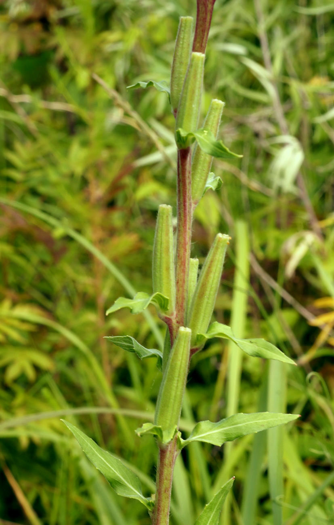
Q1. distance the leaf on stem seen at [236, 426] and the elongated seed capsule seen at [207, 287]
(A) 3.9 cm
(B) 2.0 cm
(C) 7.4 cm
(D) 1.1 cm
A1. A

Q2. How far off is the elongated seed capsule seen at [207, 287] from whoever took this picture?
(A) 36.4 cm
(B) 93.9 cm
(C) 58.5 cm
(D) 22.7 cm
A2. D

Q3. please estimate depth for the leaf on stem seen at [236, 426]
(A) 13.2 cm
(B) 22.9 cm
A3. B

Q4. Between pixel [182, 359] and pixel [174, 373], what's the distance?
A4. 0.4 cm.

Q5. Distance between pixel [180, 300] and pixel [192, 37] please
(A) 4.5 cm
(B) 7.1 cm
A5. B

